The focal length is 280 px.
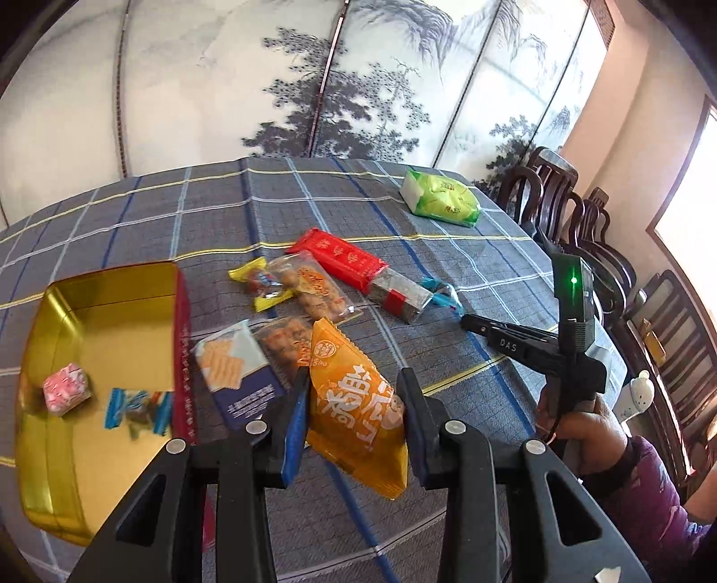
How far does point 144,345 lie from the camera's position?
0.654 feet

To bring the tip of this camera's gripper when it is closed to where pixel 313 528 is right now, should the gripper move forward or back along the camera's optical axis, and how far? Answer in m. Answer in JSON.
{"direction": "forward", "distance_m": 0.019}

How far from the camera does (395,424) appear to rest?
90 mm

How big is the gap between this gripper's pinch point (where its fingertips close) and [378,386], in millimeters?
35

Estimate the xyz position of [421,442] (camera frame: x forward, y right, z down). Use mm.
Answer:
(71, 18, 40)

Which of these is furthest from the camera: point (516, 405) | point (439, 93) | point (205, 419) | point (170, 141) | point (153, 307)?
point (439, 93)

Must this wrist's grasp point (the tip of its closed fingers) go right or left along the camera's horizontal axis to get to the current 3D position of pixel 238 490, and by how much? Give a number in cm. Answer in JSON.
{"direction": "left", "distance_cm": 2.7}

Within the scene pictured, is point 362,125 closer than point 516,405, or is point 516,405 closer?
point 516,405

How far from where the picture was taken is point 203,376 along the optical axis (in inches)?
7.50

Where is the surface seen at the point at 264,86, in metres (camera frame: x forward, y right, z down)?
(0.454, -0.210, -0.495)

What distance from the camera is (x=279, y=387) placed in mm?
201

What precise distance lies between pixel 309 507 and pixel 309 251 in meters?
0.261

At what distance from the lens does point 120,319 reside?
0.670 ft

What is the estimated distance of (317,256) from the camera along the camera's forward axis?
0.312 meters

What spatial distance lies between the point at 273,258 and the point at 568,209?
178.4 cm

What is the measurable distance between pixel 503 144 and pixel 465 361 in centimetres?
108.4

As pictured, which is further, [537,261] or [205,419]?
[537,261]

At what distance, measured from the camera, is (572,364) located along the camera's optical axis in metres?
0.168

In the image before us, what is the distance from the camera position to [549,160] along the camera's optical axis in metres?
0.911

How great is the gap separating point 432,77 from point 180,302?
85.7 centimetres

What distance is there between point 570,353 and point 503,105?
1049 millimetres

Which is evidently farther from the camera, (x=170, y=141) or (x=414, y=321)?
(x=170, y=141)

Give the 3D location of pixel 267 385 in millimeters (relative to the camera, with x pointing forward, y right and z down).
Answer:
(199, -69, 62)

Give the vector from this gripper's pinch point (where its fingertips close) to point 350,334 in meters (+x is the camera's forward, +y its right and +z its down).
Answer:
(0.139, -0.006, -0.006)

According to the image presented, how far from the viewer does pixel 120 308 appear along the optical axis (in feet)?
0.688

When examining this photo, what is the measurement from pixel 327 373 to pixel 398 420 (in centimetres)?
3.1

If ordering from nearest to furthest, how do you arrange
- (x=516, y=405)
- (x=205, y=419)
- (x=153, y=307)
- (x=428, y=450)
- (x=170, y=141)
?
(x=428, y=450) → (x=205, y=419) → (x=153, y=307) → (x=516, y=405) → (x=170, y=141)
